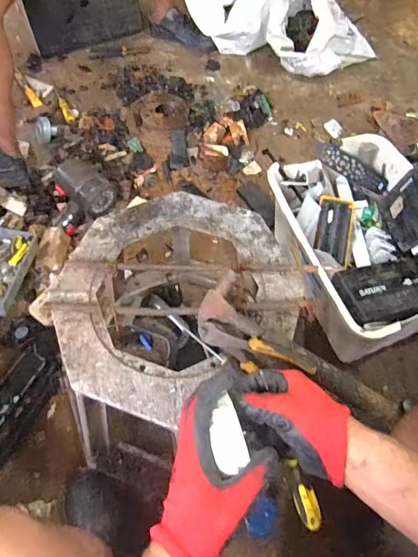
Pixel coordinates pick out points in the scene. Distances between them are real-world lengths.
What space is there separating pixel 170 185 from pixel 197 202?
0.48 meters

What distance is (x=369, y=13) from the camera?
1599mm

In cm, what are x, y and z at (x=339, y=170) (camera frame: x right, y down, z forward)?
(31.6, -26.6, 100.5)

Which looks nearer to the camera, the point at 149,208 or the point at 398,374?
the point at 149,208

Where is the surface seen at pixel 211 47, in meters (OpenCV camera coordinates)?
(0.010, -0.846, 1.457)

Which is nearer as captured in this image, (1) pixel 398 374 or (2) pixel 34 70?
(1) pixel 398 374

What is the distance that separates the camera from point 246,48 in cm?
141.3

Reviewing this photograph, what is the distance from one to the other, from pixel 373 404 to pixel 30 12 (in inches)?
61.51

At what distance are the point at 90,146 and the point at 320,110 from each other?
76.7 cm

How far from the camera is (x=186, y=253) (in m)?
0.95

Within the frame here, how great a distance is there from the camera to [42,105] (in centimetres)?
134.6

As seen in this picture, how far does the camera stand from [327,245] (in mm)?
902

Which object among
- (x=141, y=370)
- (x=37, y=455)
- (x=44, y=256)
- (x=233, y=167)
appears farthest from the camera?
(x=233, y=167)

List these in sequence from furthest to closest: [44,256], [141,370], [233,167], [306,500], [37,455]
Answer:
1. [233,167]
2. [44,256]
3. [37,455]
4. [141,370]
5. [306,500]

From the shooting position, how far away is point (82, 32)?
1465 mm

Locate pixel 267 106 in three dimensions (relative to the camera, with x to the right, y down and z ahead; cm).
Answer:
(18.9, -56.2, 132.0)

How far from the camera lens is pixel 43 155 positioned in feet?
4.20

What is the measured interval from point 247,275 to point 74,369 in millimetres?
304

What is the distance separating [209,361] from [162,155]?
0.80m

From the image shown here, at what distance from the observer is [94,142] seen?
128.1 cm

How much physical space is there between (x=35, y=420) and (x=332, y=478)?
27.21 inches

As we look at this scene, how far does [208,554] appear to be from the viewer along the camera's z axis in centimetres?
42.6

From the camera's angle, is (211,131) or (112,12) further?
(112,12)
